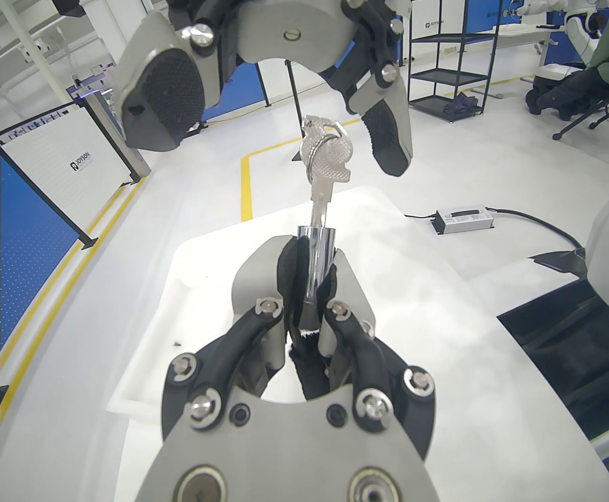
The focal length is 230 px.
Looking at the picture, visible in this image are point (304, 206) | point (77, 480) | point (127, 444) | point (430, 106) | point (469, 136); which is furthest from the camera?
point (430, 106)

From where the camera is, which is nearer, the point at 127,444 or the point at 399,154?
the point at 399,154

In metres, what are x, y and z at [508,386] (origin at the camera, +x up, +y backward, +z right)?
(-0.165, -0.263, 0.273)

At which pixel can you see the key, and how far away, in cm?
(326, 160), 10.5 cm

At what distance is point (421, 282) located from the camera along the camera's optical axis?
15.51 inches

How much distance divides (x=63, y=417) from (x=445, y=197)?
2.494 m

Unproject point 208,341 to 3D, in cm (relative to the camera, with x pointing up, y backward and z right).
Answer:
(-15.4, -40.1, -14.7)

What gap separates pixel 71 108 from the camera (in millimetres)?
2457

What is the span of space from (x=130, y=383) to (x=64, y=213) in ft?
8.935

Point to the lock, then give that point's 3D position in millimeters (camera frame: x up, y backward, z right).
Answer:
(317, 266), at (-5, -103, 12)

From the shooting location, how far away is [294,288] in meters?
0.104

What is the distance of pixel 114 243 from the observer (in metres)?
2.146

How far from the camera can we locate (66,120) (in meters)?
2.281

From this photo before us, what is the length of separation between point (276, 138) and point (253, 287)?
3341mm

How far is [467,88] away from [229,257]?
3.714 meters

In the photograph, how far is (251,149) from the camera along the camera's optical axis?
297.6cm

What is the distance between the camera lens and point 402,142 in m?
0.118

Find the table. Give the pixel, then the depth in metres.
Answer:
(475, 356), 0.297 metres

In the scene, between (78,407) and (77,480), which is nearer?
(77,480)

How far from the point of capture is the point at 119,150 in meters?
3.066
